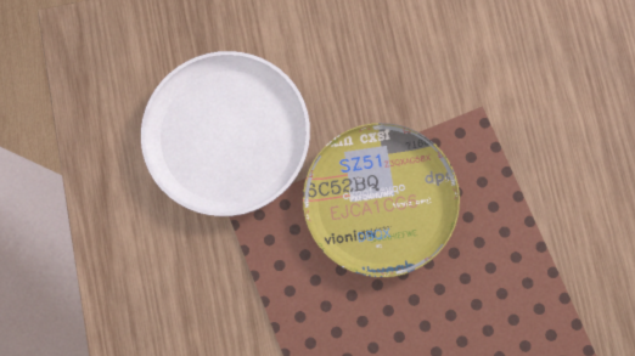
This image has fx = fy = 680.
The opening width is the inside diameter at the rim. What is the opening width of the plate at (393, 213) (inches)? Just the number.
5
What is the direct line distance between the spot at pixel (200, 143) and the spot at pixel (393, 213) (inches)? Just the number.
7
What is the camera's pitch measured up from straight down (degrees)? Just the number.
12
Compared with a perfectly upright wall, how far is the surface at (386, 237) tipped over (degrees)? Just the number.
90
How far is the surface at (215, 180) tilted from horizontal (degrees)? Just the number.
0
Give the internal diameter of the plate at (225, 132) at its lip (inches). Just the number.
6
